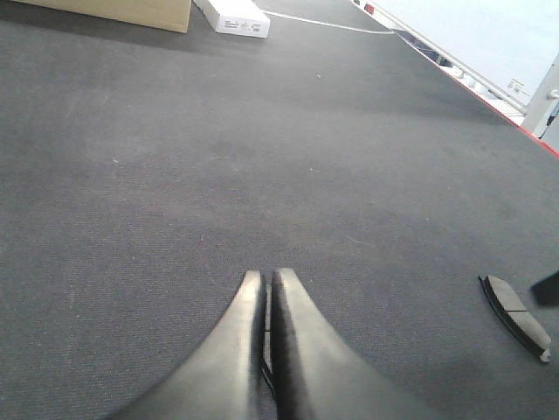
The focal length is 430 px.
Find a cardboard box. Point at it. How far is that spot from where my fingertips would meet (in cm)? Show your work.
Where the fingertips would meet: pixel (270, 298), depth ~ 12.0 cm
Cardboard box: pixel (230, 17), depth ~ 105.1 cm
Forward = object depth - fingertip depth = 105.1 - 12.0 = 93.1 cm
Right of the fingertips ~ -9.6 cm
Down from the fingertips ~ -45.1 cm
Distance = sqrt(forward**2 + right**2 + down**2) = sqrt(93.1**2 + (-9.6)**2 + (-45.1)**2) = 103.9 cm
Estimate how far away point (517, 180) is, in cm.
78.5
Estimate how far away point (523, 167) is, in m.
0.840
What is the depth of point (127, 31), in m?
0.922
